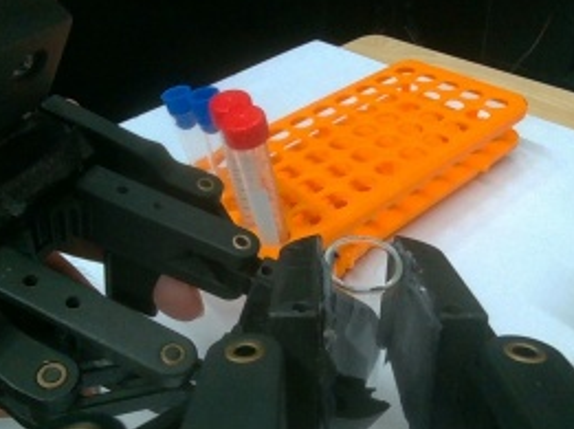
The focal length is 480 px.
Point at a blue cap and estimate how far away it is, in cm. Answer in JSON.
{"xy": [201, 95], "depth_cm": 24.6}
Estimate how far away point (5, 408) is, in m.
0.095
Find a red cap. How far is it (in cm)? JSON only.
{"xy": [243, 126], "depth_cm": 20.9}
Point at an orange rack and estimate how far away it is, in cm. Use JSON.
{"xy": [392, 141], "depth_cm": 33.0}
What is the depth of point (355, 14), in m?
1.503
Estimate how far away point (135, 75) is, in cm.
107.9
